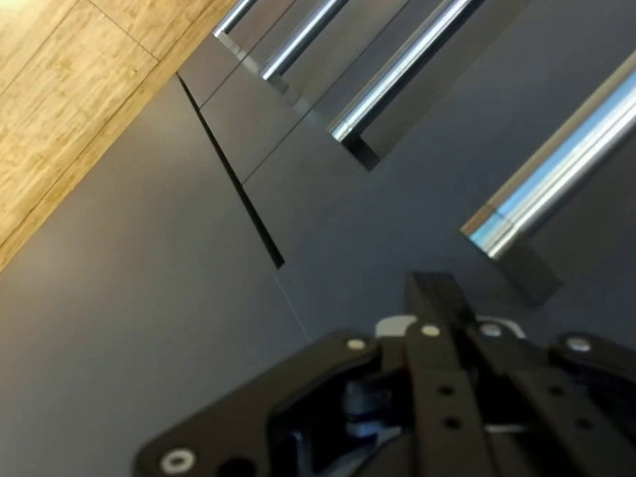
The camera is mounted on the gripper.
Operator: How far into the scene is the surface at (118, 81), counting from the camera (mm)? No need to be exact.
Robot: approximately 874mm
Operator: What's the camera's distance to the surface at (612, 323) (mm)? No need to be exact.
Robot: approximately 152mm
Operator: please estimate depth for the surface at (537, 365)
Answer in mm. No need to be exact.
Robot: approximately 108mm
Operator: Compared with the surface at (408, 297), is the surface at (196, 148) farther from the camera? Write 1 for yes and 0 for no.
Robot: 1
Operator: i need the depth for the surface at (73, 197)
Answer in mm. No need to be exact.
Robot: approximately 808mm
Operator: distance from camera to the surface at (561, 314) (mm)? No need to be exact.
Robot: approximately 163mm
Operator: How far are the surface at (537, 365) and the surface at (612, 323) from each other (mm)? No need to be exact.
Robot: approximately 60mm
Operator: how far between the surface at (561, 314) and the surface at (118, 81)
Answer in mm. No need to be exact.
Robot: approximately 863mm
